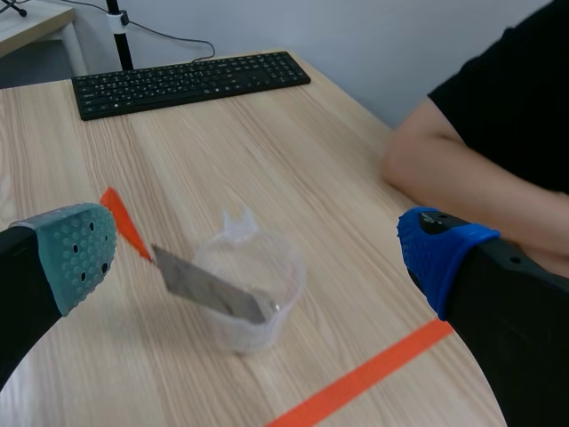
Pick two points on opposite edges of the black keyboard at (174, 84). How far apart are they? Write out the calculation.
True span ≈ 41.6 cm
Edge pixels: (75, 99), (300, 67)
Span in pixels = sqrt((300 - 75)^2 + (99 - 67)^2) = 227 px
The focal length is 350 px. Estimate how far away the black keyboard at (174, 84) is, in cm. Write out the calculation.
Depth = focal length * true span / span in pixels = 350 * 41.6 / 227 = 64.1 cm
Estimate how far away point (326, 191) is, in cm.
49.1
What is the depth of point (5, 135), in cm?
50.2
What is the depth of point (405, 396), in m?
0.31
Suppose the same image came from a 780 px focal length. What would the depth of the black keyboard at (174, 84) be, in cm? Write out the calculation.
Depth = focal length * true span / span in pixels = 780 * 41.6 / 227 = 142.9 cm
